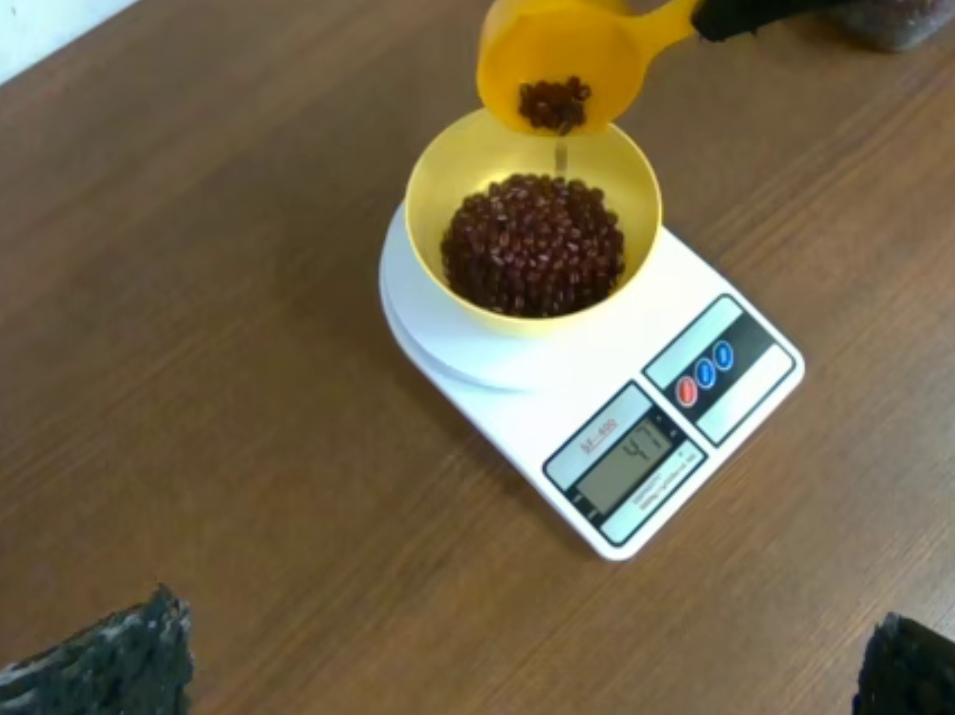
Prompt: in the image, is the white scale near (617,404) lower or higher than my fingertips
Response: Higher

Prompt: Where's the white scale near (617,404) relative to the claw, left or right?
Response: right

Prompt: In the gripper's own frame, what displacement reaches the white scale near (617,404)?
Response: 4.1 cm to the right / 9.8 cm down / 26.2 cm forward

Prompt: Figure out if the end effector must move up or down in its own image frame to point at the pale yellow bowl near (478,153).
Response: up

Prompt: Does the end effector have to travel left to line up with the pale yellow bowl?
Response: Yes

